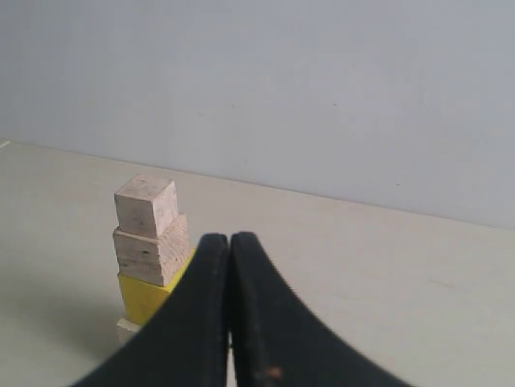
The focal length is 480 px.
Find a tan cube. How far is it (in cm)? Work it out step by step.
Position in the image: (145, 202)
Edges: (143, 175), (150, 237)
Apparent size = √((150 − 143)² + (237 − 175)²) = 62 px
Physical size ≈ 5.6 cm
Depth = focal length × physical size / apparent size = 480 × 5.6 / 62 = 43.4 cm
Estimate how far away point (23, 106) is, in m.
1.045
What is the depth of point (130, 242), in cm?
42.7
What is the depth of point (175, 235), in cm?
43.3
